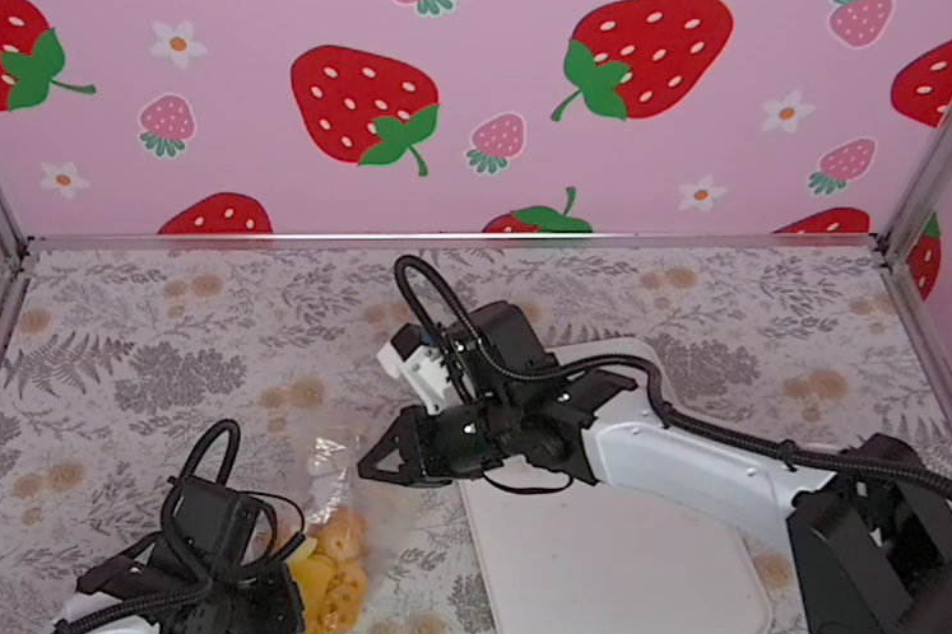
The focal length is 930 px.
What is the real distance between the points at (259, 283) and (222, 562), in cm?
54.7
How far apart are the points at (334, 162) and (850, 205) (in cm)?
68.6
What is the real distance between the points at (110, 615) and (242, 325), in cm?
61.0
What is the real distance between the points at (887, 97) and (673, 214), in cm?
28.6
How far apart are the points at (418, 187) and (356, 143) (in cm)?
10.1
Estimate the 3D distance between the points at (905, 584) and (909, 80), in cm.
77.8
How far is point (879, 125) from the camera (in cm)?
114.1
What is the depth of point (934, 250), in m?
1.205
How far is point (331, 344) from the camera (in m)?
1.138
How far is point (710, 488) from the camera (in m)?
0.591
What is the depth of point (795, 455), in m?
0.549
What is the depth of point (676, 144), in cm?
116.8
